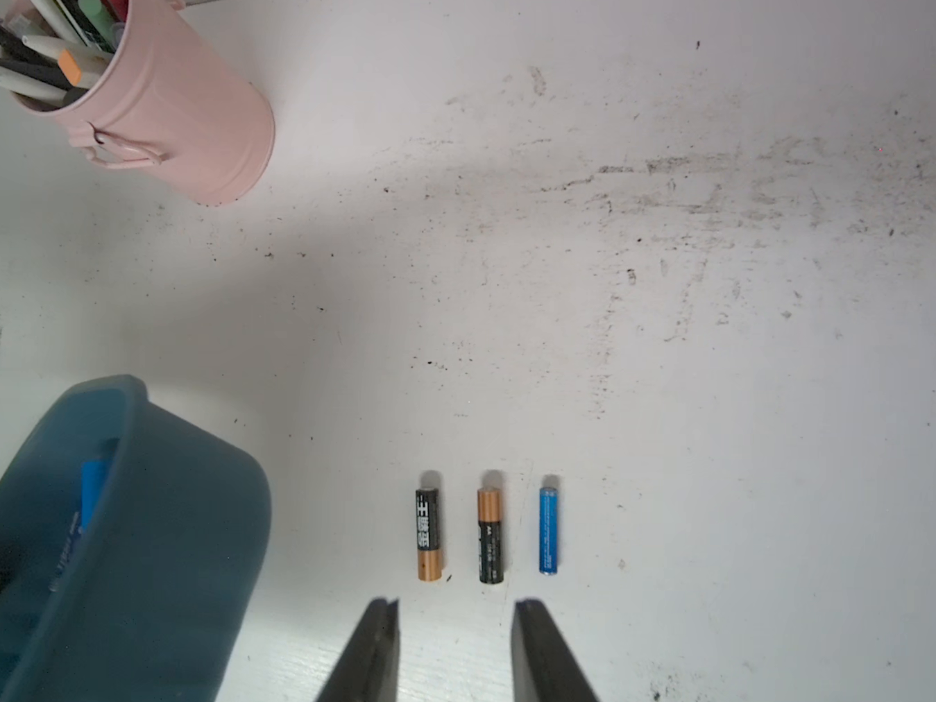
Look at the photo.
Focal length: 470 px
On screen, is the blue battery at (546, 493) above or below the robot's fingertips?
Above
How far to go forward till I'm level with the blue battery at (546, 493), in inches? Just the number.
5.5
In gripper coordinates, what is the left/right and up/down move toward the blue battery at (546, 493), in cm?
5.6 right, then 9.1 down
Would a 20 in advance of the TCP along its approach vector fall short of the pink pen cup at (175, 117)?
No
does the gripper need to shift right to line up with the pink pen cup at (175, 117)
No
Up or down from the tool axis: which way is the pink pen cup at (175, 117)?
up
